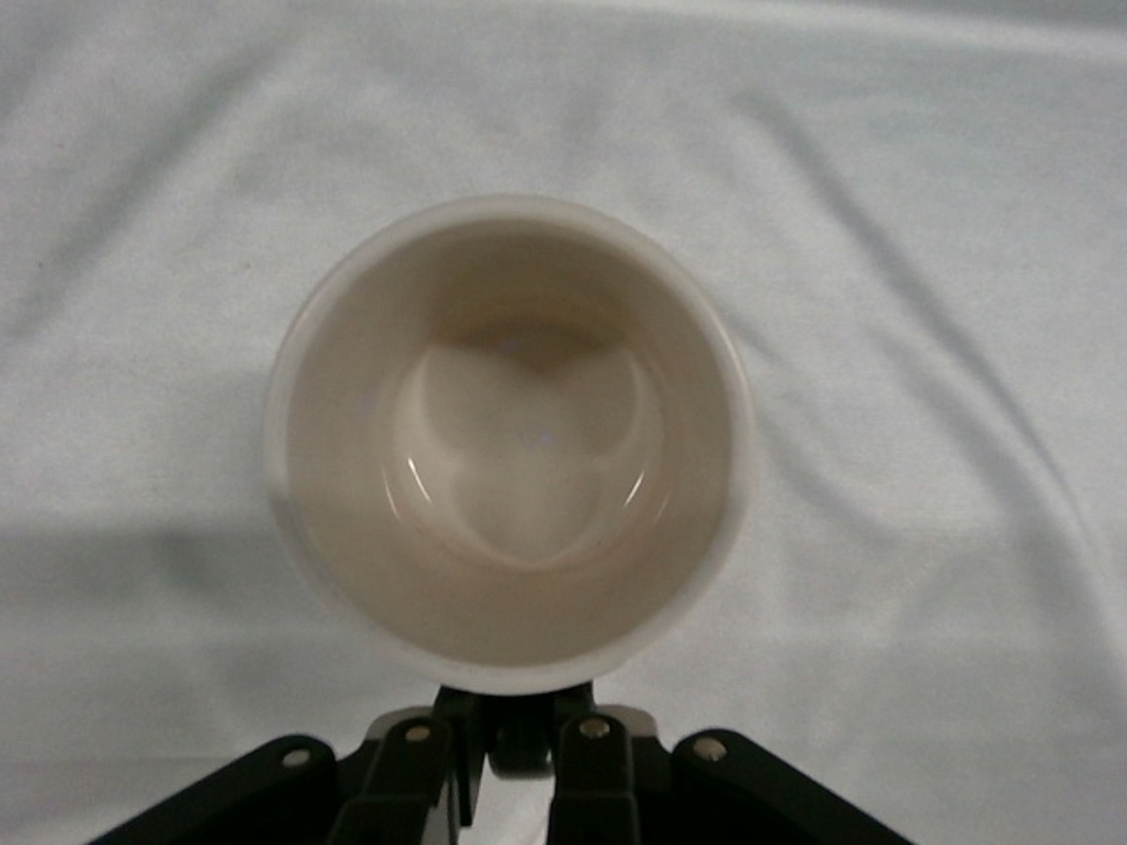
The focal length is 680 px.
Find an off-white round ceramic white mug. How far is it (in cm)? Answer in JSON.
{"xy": [511, 400], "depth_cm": 20.6}
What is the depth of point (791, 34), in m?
0.28
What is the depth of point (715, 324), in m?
0.15
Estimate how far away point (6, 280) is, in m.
0.26
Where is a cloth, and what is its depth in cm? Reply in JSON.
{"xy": [886, 183], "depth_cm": 27.8}
